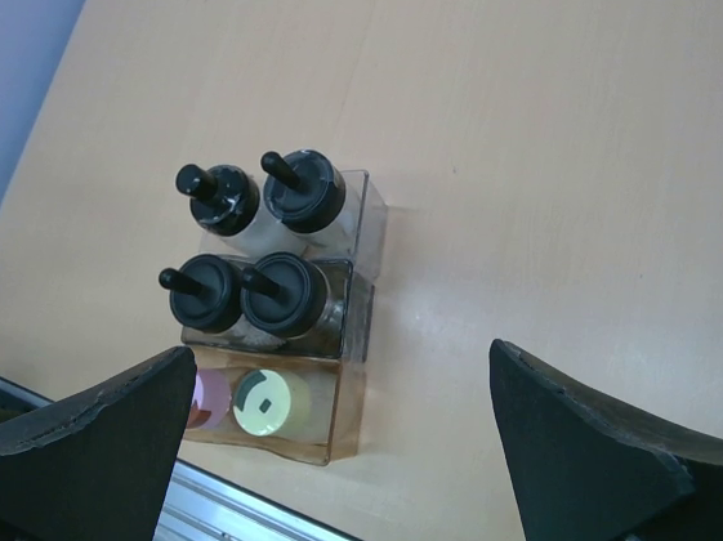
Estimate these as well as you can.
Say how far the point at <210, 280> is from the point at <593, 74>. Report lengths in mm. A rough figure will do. 364
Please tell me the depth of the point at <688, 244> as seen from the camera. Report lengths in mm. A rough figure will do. 378
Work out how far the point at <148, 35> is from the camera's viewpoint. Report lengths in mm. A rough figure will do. 689
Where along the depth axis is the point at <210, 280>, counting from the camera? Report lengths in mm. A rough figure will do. 390
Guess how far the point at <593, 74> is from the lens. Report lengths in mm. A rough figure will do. 441
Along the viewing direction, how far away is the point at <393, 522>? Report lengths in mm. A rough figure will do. 400
